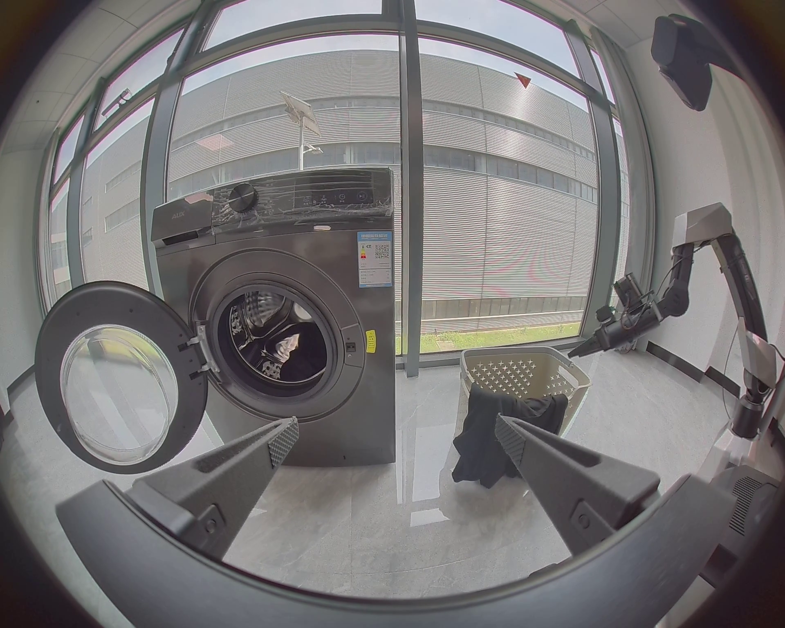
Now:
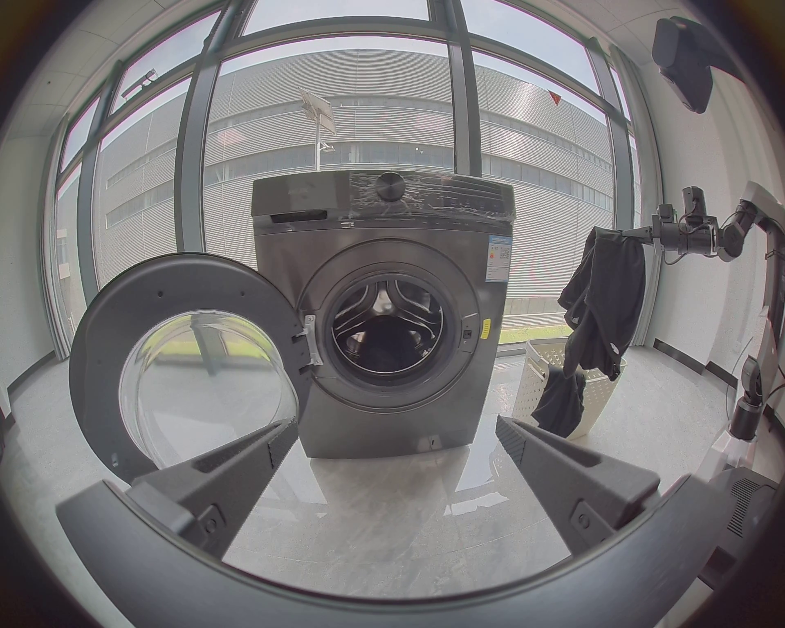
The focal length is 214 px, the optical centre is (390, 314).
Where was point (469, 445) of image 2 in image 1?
[391, 464]
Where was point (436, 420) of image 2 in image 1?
[342, 436]
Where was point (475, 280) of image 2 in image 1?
[349, 286]
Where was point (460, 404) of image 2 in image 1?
[365, 421]
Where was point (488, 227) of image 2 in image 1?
[356, 223]
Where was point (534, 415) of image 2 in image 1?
[456, 441]
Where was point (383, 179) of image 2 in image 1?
[236, 191]
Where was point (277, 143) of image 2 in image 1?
[227, 154]
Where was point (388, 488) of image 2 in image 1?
[297, 497]
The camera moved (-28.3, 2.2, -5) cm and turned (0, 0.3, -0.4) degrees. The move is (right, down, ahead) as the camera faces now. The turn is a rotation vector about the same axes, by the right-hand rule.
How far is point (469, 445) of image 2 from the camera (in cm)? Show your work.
Same point in image 1: (391, 464)
Lens distortion: too large to triangulate
Estimated depth: about 68.0 cm
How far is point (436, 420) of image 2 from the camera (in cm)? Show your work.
Same point in image 1: (342, 436)
Lens distortion: too large to triangulate
Estimated depth: about 59.9 cm
